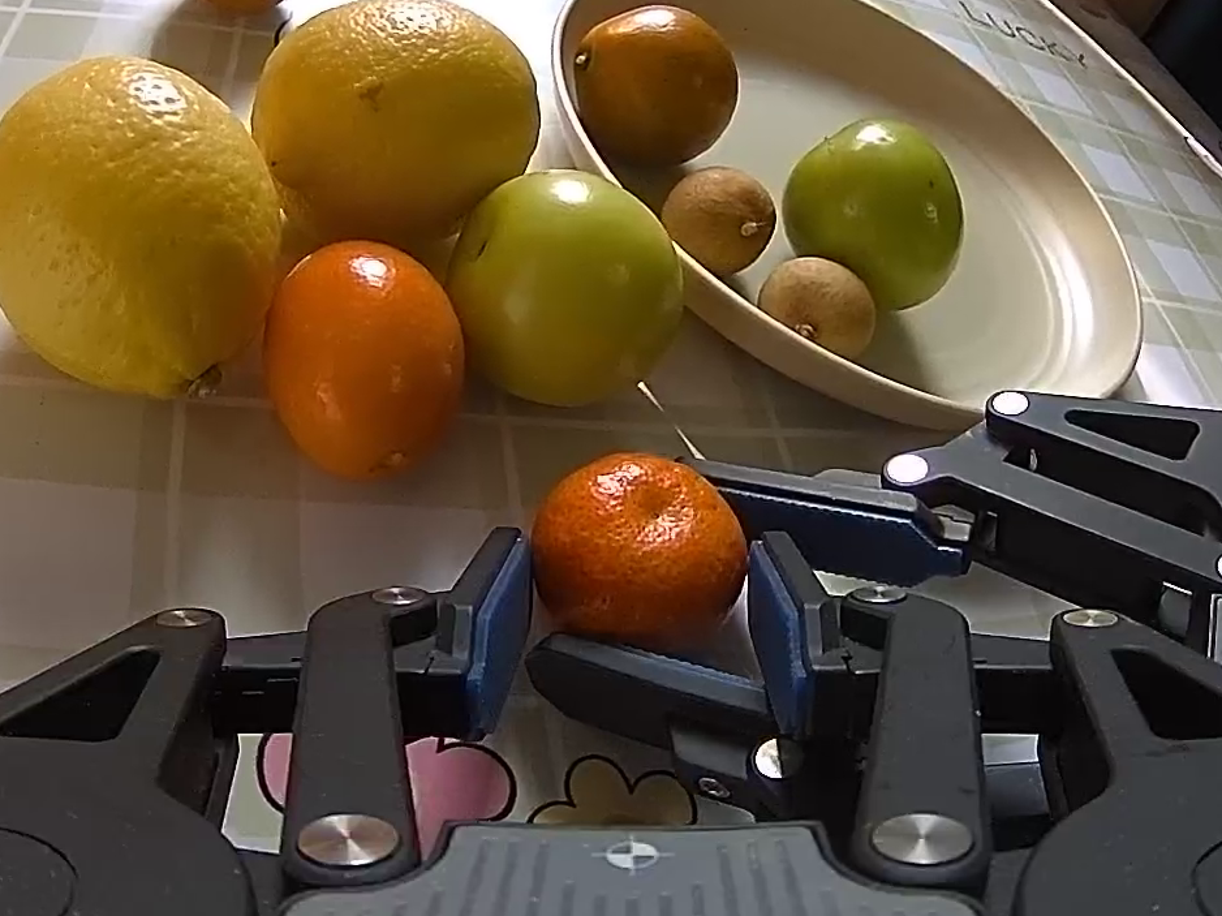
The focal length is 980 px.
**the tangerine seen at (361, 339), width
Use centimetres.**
Best guess: 3.5 cm.

